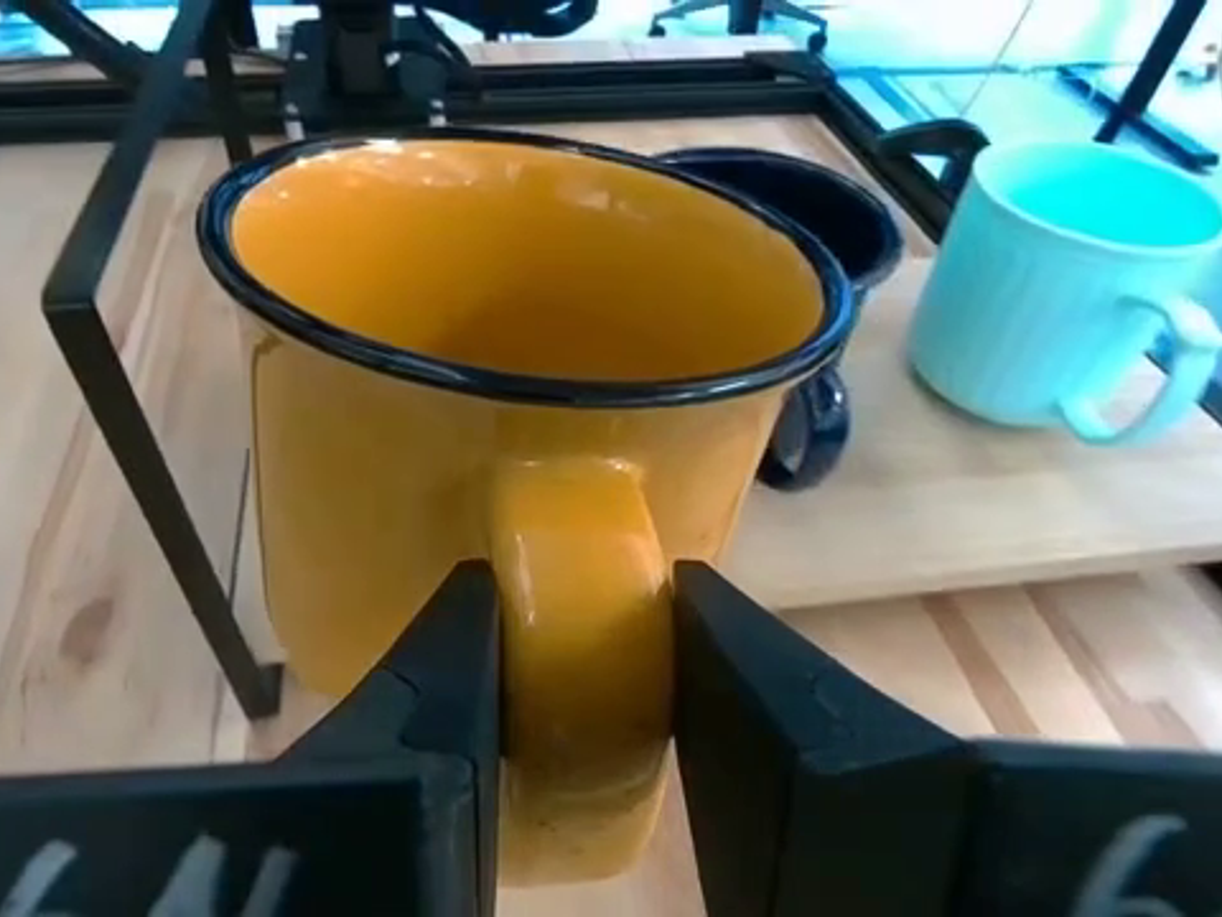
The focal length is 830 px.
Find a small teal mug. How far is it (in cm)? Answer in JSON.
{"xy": [1101, 294], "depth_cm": 28.3}
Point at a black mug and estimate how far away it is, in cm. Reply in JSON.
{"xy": [785, 182], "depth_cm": 31.9}
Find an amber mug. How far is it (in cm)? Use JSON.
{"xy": [530, 345], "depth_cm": 18.7}
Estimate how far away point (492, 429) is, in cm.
10.1
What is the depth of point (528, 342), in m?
0.186
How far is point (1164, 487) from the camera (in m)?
0.316
